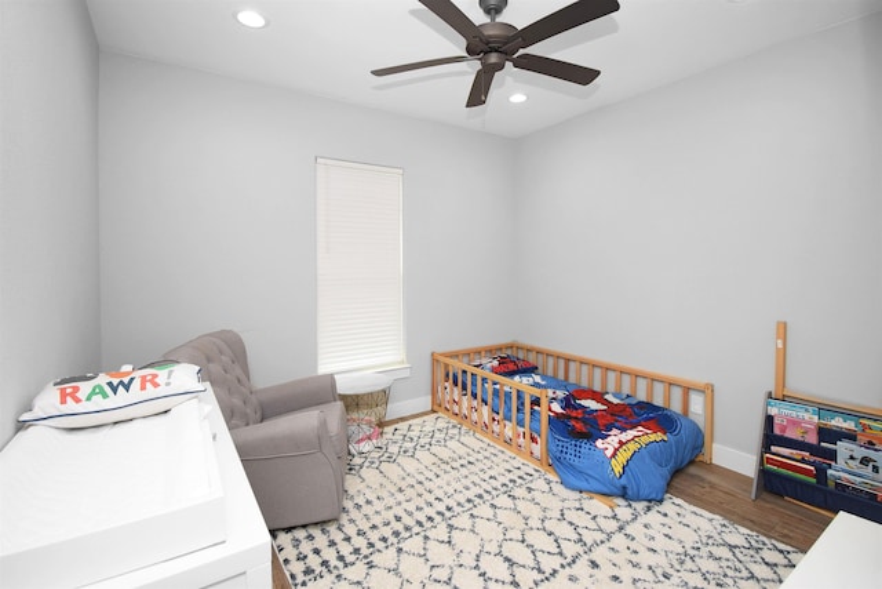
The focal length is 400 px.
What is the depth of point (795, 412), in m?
2.264
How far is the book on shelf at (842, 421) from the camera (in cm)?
211.0
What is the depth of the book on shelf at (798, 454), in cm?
222.7
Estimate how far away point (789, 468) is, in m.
2.232
